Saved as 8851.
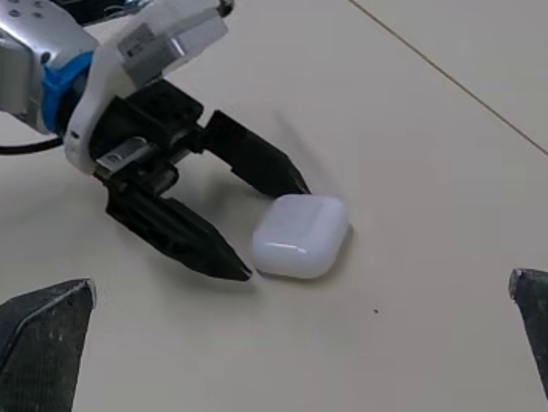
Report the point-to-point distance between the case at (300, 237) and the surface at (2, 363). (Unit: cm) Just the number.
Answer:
23.2
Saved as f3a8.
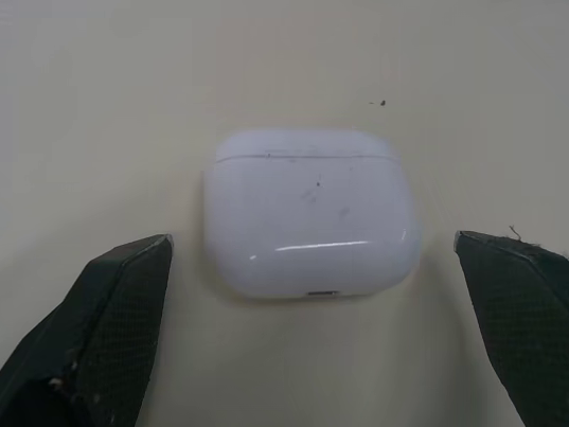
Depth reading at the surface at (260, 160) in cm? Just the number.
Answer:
9.5
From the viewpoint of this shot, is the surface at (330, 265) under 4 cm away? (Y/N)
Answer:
N
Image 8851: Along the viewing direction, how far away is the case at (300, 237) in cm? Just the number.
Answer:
29.6
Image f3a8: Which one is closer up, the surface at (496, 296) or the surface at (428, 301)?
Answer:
surface at (496, 296)
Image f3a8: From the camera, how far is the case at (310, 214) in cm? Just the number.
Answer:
9.0
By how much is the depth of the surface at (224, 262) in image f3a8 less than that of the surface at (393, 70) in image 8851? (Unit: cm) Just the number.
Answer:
36.1
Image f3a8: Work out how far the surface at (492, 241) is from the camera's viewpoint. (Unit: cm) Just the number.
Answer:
8.7
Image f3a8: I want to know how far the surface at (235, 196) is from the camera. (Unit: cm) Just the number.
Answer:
9.1
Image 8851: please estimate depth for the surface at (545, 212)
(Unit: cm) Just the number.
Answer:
30.0
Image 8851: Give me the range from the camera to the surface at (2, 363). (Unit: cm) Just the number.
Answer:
6.8
